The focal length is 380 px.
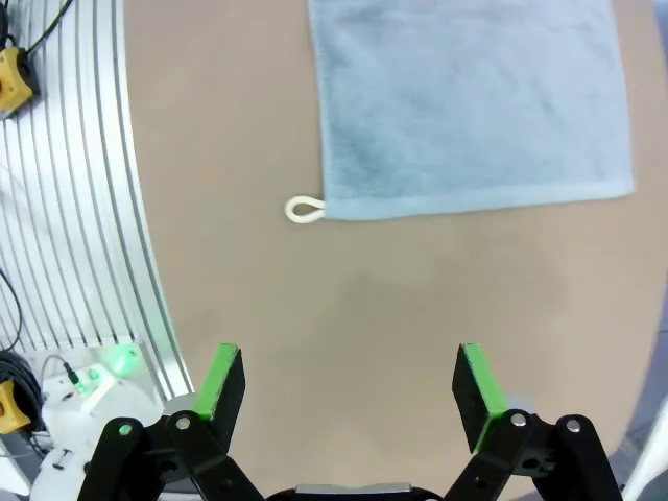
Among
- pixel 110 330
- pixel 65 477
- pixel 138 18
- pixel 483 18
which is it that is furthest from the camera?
pixel 110 330

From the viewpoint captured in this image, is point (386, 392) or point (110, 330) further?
point (110, 330)

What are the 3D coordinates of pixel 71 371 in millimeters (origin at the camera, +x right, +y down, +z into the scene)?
(-371, 155, 422)

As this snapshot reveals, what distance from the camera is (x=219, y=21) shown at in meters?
0.254

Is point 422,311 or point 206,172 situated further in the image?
point 422,311

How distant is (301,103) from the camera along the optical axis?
281 millimetres

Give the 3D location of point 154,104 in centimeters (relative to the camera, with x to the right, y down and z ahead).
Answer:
(-14.9, -12.8, 26.8)

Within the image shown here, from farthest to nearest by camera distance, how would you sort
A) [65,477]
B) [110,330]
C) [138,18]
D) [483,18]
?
[110,330] → [65,477] → [483,18] → [138,18]

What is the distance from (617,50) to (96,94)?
2.029 feet

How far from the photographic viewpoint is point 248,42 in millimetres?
262

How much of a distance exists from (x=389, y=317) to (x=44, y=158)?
49.0 cm

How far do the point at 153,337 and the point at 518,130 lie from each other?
499 millimetres

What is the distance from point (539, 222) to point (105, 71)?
20.77 inches

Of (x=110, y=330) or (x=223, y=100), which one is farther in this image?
(x=110, y=330)

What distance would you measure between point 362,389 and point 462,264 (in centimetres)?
15.4

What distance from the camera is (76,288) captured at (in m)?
0.445

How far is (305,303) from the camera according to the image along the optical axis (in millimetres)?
326

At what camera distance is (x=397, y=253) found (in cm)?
32.1

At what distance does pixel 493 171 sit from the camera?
1.008 feet

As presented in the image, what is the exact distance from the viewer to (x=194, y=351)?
0.330 m

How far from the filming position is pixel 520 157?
30.5 cm

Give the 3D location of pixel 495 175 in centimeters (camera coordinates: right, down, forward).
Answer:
(14.1, -7.5, 30.8)

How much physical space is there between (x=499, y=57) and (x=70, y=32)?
20.58 inches
